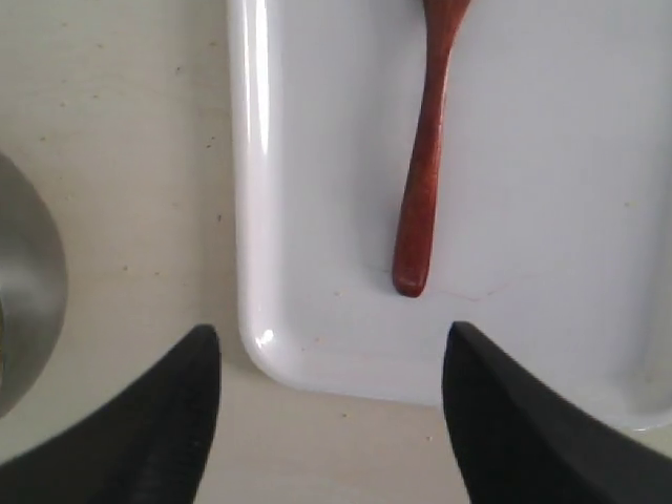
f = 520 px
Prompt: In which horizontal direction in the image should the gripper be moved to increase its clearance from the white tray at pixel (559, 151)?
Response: left

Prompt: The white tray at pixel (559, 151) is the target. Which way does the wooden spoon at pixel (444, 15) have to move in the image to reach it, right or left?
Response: right

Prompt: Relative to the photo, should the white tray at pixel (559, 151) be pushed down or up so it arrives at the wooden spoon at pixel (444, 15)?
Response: up

